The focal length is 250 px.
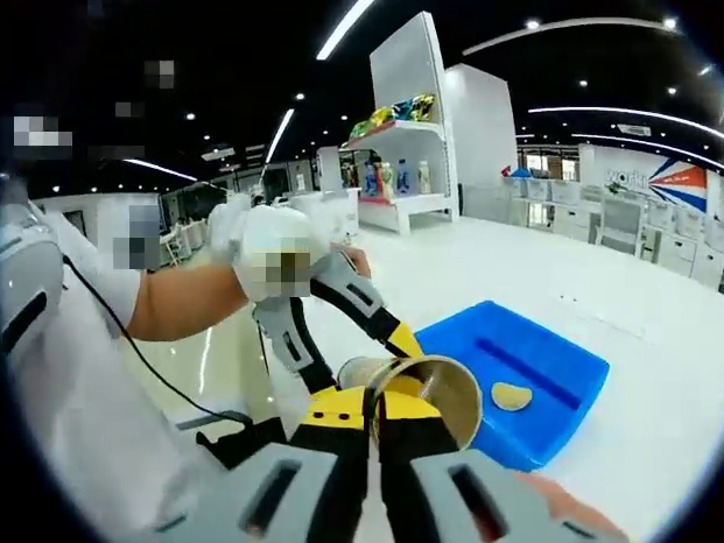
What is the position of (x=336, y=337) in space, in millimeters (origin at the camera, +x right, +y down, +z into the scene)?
(-49, 123, 447)

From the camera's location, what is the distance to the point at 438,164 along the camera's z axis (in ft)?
3.791

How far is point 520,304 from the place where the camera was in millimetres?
439

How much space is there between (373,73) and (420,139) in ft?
2.720

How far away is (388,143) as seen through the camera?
1.343 metres

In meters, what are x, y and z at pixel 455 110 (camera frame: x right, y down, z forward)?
(1.074, -1.922, 2.295)

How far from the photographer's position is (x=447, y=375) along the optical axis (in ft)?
0.426

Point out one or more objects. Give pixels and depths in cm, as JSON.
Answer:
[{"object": "blue box", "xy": [539, 380], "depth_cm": 24.9}, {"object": "open chip container", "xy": [428, 392], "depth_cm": 13.9}]

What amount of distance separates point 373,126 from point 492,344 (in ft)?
4.092

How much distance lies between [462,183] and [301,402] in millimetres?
2729

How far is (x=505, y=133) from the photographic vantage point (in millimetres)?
2536

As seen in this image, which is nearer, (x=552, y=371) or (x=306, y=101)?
(x=552, y=371)

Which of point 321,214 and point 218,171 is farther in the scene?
point 218,171

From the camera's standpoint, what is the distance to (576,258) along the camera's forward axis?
23.40 inches

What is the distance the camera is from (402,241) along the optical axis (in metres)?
0.994

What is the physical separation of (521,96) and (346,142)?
4272mm

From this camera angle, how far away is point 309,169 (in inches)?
239.03

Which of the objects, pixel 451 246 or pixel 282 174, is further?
pixel 282 174
